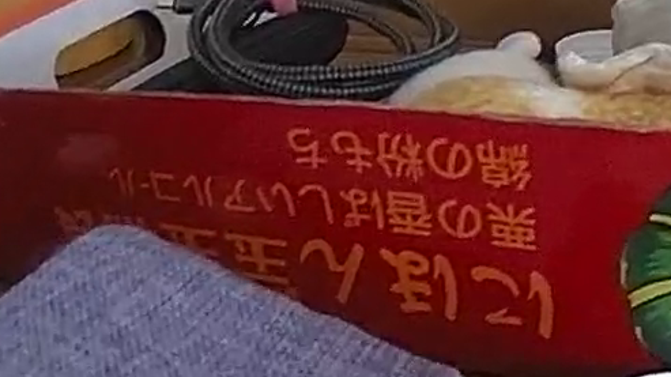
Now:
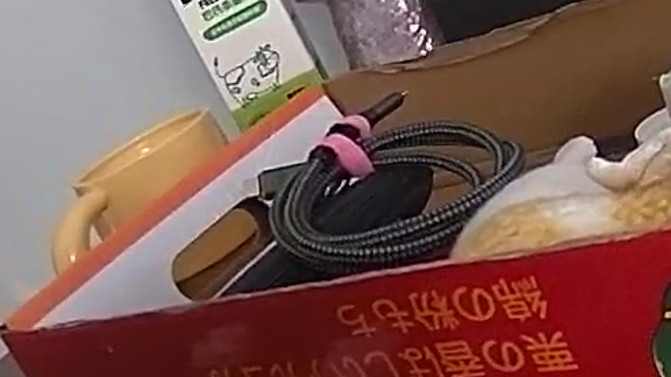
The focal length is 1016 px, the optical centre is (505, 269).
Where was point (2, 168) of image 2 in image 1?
out of view
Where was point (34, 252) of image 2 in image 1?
out of view
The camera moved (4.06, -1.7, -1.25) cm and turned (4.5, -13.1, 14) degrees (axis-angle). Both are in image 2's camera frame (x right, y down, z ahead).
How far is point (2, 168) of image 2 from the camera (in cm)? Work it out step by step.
Same point in image 1: out of view, so can't triangulate
Estimated depth ≈ 124.1 cm
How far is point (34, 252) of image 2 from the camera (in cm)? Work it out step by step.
Same point in image 1: out of view, so can't triangulate
Estimated depth ≈ 130.3 cm
